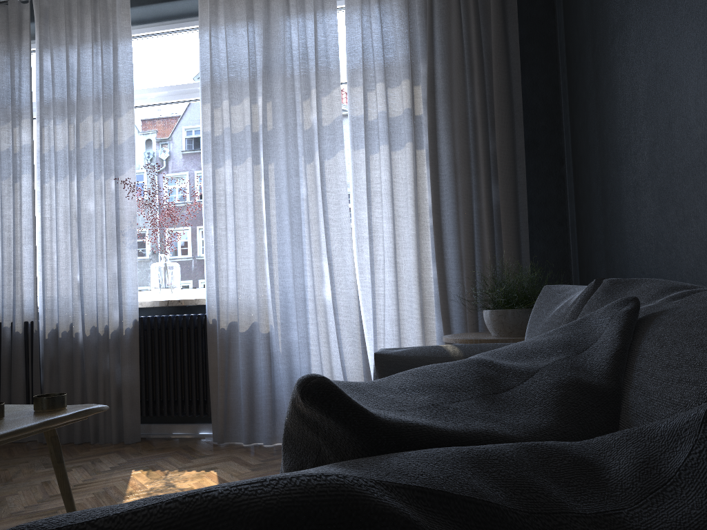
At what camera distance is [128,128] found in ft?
12.1

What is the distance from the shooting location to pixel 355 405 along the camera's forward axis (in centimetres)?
45

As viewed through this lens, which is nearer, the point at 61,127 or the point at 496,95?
the point at 496,95

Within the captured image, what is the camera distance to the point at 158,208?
3.73 metres

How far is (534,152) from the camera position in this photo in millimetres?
3393

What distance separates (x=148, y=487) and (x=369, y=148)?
6.61ft

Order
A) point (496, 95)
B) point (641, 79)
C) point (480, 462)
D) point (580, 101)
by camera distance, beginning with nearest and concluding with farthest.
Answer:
point (480, 462) < point (641, 79) < point (580, 101) < point (496, 95)

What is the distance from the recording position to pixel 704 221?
1.41m

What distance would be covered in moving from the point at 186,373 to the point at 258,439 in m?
0.58

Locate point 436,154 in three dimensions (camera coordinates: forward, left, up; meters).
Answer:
(3.28, -0.45, 0.64)

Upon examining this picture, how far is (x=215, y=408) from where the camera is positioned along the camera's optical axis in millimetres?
3519

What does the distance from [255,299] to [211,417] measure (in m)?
0.74

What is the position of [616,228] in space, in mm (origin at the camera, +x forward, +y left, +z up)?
(2266, -975, 170)

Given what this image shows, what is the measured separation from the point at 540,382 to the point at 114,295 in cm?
343

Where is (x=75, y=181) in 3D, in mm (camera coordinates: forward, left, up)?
(3717, 1687, 569)

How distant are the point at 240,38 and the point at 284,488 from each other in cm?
364

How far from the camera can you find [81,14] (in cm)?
375

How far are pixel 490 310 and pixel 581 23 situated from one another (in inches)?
54.3

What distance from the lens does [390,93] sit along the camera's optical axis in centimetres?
334

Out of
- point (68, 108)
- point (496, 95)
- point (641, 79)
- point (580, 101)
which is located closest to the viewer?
point (641, 79)

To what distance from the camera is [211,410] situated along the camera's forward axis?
3.54 m

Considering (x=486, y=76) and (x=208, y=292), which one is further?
(x=208, y=292)

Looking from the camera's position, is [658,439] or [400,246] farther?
[400,246]
